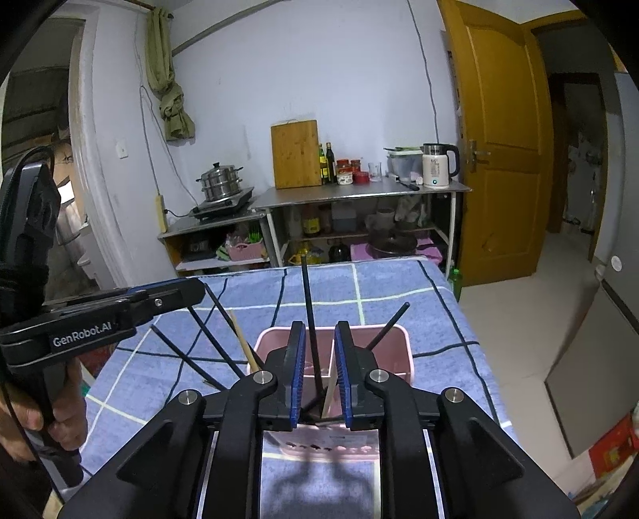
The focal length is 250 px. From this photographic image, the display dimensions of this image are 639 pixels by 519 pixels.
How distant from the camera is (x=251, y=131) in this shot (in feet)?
4.650

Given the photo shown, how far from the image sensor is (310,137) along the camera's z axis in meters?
1.372

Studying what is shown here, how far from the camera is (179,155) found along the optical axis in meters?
1.461

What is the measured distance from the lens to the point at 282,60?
1.155 metres

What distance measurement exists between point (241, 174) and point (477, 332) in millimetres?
1787

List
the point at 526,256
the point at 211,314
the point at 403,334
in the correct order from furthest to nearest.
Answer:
the point at 526,256 > the point at 211,314 > the point at 403,334

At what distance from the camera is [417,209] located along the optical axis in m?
1.427

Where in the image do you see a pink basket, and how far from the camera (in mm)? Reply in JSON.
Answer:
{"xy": [395, 339], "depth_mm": 228}

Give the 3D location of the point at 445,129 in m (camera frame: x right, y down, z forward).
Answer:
(0.854, -0.930, 1.298)

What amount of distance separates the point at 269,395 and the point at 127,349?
566 mm

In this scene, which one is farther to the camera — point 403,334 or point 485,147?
point 485,147

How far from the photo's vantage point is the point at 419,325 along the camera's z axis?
0.392 m

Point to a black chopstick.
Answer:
[310,315]

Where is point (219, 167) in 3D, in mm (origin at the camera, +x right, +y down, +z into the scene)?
(-577, -590, 1276)

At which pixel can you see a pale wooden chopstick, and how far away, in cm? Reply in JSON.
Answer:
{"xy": [330, 393], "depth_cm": 20.1}

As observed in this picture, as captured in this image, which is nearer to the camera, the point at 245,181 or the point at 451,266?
the point at 451,266

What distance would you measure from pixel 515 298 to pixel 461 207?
2.408ft

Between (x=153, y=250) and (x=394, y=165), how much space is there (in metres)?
1.545

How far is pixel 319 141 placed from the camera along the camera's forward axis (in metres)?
1.424

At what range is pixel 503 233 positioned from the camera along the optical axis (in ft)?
4.132
